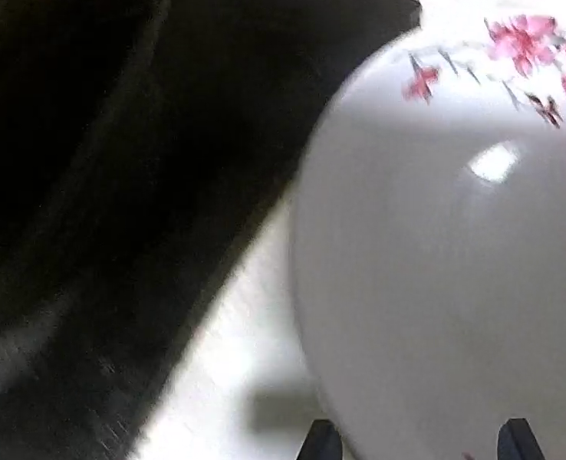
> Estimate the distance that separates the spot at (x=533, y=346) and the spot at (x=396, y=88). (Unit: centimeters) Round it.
It comes to 10 centimeters.
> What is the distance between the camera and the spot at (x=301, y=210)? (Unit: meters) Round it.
About 0.14 meters from the camera.
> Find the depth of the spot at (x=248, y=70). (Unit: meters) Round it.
The camera is 0.19 meters from the spot at (x=248, y=70).
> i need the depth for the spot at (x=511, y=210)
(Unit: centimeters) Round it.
Maybe 15 centimeters.
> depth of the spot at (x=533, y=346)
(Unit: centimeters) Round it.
Its depth is about 13 centimeters.
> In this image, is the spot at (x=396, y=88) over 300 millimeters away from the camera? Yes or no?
No
